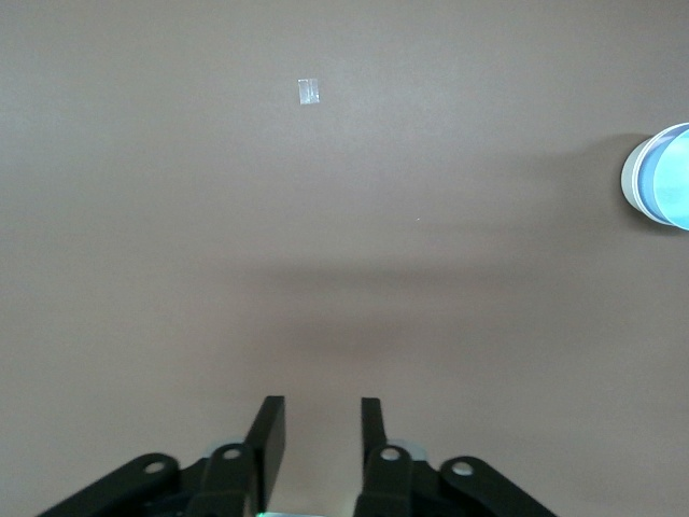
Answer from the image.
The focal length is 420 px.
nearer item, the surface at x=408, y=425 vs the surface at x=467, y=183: the surface at x=467, y=183
